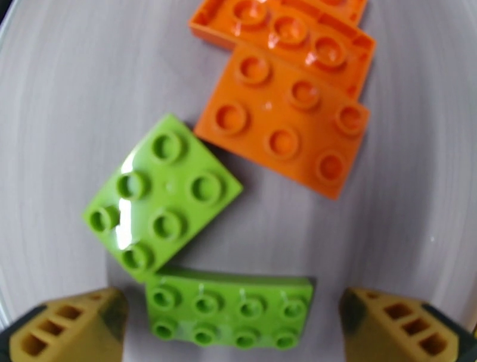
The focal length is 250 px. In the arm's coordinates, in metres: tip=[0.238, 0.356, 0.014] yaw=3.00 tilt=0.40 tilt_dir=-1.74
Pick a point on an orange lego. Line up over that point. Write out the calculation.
Orange lego: at (272, 114)
Where the gripper would land: (242, 306)
Error right in the picture ≈ 0.008 m
Error up in the picture ≈ 0.071 m
Picture right, in the arm's axes = (cos(yaw), sin(yaw)) = (cos(3.00), sin(3.00)) = (-0.990, 0.141)
Picture up, in the arm's axes = (-sin(yaw), cos(yaw)) = (-0.141, -0.990)
Move = error right · picture right + error up · picture up = 0.008 · (-0.990, 0.141) + 0.071 · (-0.141, -0.990) = (-0.018, -0.069) m
Goal = tip + move = (0.238, 0.356) + (-0.018, -0.069) = (0.220, 0.287) m
Length of the move = √((-0.018)² + (-0.069)²) = 0.071 m
Lined up before moving (within 0.02 m)? 0.071 ≥ 0.02, so no
